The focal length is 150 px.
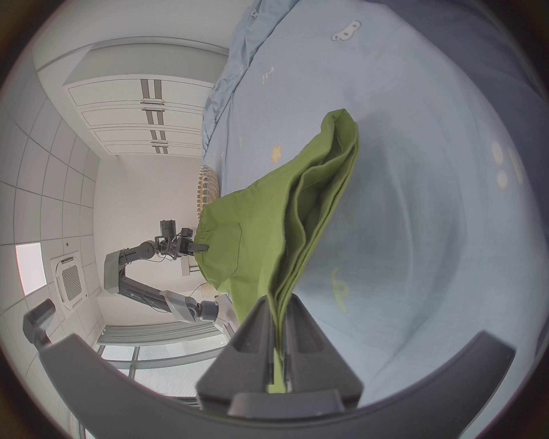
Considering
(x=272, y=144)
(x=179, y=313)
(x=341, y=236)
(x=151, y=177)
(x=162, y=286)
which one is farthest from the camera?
(x=162, y=286)

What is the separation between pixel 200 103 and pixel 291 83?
1457 millimetres

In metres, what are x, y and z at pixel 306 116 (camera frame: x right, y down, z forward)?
(0.047, -0.152, 0.188)

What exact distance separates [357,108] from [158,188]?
2963mm

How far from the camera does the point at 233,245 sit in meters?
0.352

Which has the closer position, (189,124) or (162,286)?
(189,124)

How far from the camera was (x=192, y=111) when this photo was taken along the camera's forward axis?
1200 millimetres

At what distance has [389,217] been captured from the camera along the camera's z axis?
109 mm

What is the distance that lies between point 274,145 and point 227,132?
415 mm

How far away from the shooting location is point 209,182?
21.29 inches

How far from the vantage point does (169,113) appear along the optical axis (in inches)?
44.68

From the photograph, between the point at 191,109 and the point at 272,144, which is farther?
the point at 191,109

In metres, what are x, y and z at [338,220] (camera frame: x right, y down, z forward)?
(0.071, 0.001, 0.154)

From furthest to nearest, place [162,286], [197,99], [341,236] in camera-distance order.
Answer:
[162,286] > [197,99] > [341,236]

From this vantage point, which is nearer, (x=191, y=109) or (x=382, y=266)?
(x=382, y=266)

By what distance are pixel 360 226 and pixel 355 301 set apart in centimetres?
8.0

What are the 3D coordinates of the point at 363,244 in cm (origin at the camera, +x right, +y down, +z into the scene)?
(8.7, 2.4, 13.0)

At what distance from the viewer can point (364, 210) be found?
0.129 metres

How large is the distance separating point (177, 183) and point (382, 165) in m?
2.966

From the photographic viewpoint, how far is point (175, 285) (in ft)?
9.234

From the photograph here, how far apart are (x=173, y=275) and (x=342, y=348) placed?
12.123 ft

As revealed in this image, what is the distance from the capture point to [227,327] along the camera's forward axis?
1.519ft

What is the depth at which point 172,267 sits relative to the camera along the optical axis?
2.794 meters
